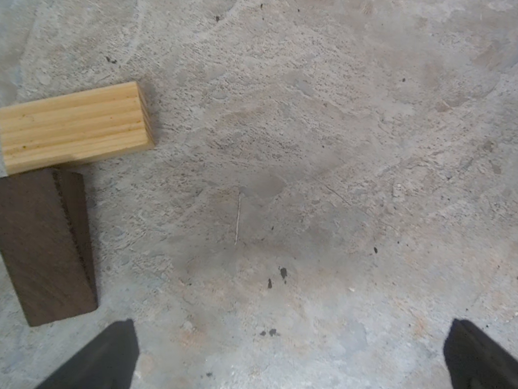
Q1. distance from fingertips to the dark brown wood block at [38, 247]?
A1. about 11.8 cm

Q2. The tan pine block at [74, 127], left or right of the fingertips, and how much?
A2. 9.7 cm left

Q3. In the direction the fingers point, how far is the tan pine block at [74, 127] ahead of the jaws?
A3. about 7.9 cm

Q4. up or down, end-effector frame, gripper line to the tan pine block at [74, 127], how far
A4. 2.8 cm up

